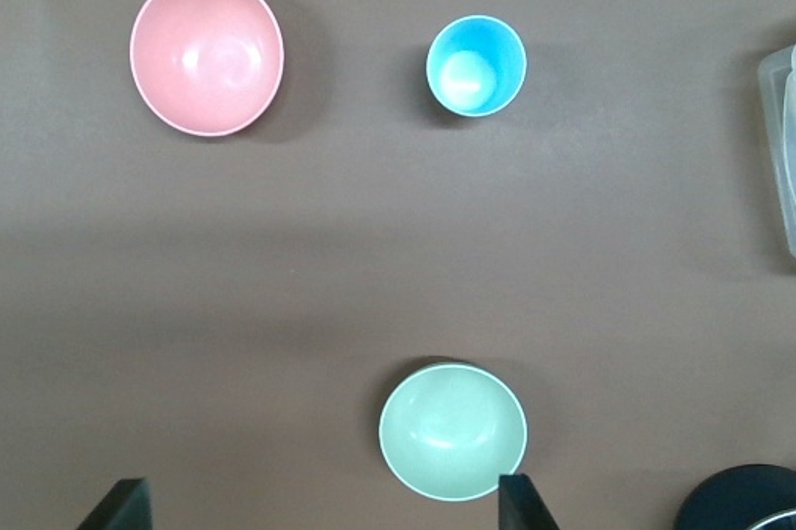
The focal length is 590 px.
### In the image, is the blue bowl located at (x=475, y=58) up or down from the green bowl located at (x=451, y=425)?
Up

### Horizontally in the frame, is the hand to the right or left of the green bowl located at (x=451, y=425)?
Left

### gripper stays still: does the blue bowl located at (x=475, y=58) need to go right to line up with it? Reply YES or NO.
NO

